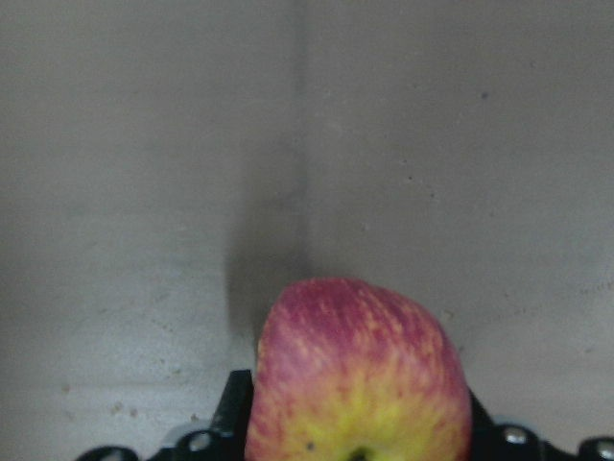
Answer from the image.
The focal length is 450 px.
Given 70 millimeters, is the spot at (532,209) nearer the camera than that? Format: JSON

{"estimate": false}

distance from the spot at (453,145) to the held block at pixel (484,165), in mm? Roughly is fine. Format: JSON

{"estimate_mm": null}

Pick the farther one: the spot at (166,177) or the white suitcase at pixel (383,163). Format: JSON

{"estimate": null}

